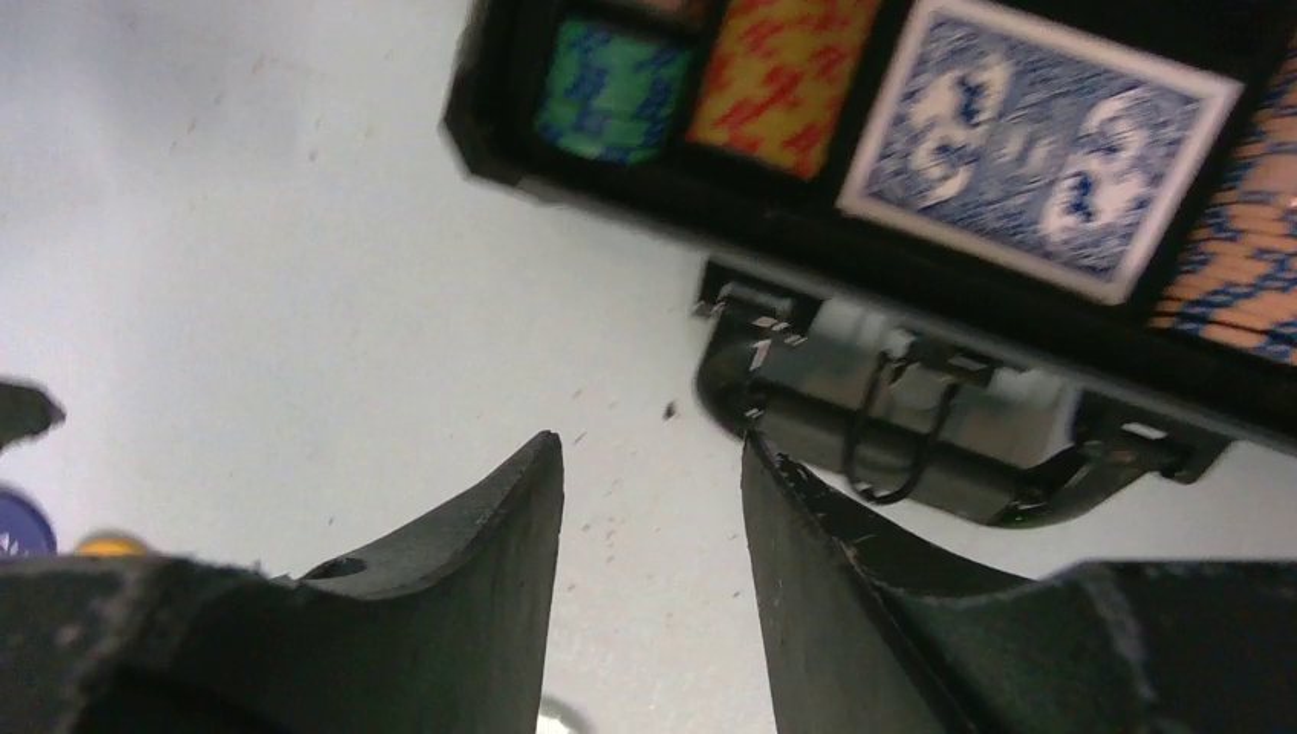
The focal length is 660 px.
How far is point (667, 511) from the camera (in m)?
0.253
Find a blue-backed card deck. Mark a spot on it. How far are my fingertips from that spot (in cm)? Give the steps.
Where the fingertips would meet: pixel (651, 445), depth ≈ 14.9 cm
Blue-backed card deck: pixel (1042, 130), depth ≈ 18.8 cm
Ahead = object depth - fingertip depth = 18.8 - 14.9 = 3.9 cm
Right of the fingertips ≈ 11.2 cm
Down from the fingertips ≈ -8.6 cm
Distance = √(ahead² + right² + down²) = √(3.9² + 11.2² + (-8.6)²) = 14.6 cm
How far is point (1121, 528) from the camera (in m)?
0.236
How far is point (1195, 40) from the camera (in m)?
0.181
